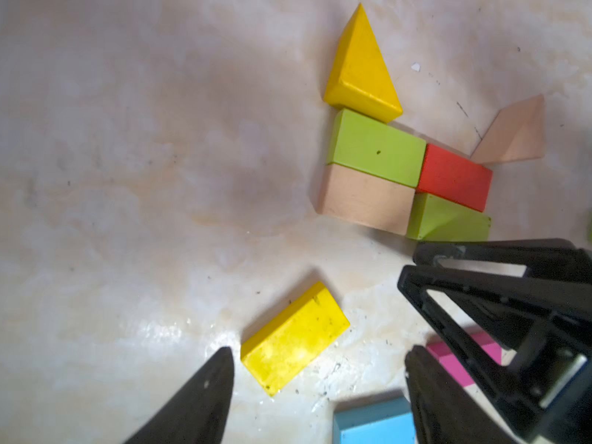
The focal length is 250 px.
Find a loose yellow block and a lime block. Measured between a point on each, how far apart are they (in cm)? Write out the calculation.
Loose yellow block: pixel (295, 338), depth ~ 14.5 cm
Lime block: pixel (378, 153), depth ~ 15.3 cm
Gap in the image plane ~ 11.4 cm
Depth gap = 15.3 - 14.5 = 0.8 cm
Distance = sqrt(gap in the image plane**2 + depth gap**2) = sqrt(11.4**2 + 0.8**2) = 11.4 cm
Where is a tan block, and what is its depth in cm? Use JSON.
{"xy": [365, 202], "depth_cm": 15.3}
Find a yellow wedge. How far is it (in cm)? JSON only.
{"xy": [361, 73], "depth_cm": 13.1}
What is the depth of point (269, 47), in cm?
14.5
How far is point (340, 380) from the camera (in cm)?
17.3
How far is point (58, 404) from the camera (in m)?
0.13
